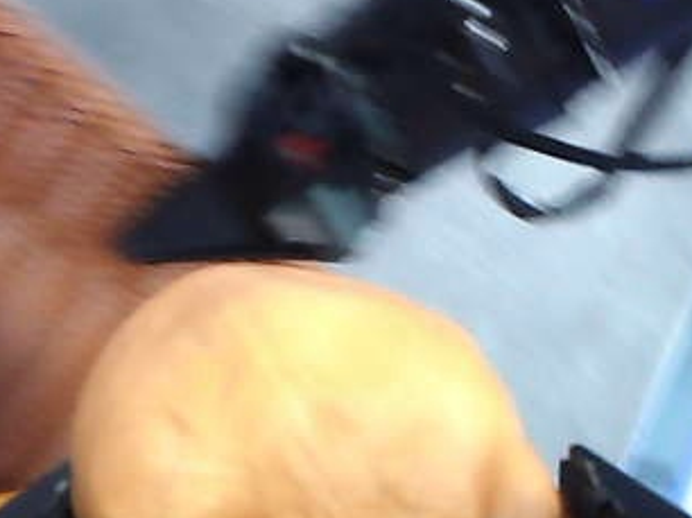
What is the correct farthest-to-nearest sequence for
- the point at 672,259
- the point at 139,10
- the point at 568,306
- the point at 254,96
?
the point at 672,259, the point at 568,306, the point at 139,10, the point at 254,96

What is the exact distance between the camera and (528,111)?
27.2 centimetres

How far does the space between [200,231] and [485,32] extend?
101 millimetres

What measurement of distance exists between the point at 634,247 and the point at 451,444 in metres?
0.479

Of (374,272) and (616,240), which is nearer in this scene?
(374,272)

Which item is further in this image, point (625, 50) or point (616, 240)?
point (616, 240)

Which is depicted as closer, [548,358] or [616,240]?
[548,358]

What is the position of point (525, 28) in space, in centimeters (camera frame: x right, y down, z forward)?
(4.5, -5.7, 25.6)

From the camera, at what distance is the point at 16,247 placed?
1.209 feet

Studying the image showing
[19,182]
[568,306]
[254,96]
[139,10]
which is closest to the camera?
[254,96]

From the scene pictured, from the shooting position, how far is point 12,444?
13.49 inches

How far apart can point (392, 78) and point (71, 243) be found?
0.155m

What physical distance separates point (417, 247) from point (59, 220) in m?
0.200

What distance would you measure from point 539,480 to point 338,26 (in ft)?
0.626

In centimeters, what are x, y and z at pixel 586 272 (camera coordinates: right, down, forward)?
(12.6, 0.7, 54.0)

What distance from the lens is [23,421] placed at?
34.7 cm

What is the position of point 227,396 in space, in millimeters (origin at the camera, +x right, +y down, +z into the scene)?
(-12, 14, 104)

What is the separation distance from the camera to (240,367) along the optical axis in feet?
0.345

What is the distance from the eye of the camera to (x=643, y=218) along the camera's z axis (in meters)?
0.574

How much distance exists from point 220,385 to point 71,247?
0.281 metres

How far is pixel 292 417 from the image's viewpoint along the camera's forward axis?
0.102 metres

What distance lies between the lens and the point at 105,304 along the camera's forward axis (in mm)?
370

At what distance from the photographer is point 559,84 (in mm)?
266
